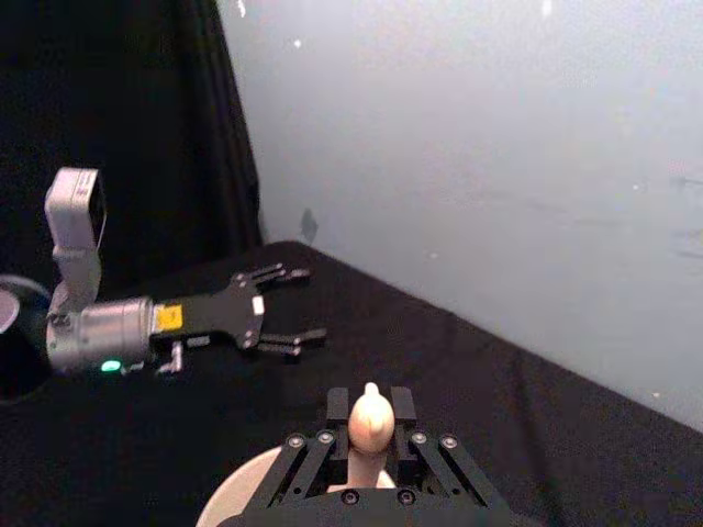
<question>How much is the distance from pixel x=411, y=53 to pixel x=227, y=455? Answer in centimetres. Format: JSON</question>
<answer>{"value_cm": 49}</answer>
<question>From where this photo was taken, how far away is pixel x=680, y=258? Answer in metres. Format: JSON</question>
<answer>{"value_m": 0.36}</answer>
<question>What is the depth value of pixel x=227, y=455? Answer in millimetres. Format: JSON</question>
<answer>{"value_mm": 405}</answer>
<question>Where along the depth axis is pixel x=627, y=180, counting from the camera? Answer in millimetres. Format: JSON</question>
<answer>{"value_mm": 376}</answer>
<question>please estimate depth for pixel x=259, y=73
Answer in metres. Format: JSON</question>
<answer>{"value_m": 0.84}</answer>
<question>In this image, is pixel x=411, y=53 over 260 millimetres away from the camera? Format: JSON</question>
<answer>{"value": true}</answer>
